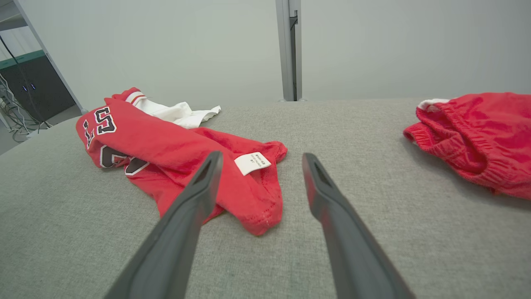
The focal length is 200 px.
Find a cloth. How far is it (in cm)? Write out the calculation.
Pixel: (177, 114)
Edges: (125, 100), (209, 118)
Span in pixels = sqrt((209 - 125)**2 + (118 - 100)**2) = 86 px
Real span ~ 14.3 cm
Depth = focal length * real span / span in pixels = 200 * 14.3 / 86 = 33.3 cm
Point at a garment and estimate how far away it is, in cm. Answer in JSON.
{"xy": [161, 150], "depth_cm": 22.2}
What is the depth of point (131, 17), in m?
0.649
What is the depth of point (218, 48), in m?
0.653
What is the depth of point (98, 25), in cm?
68.8
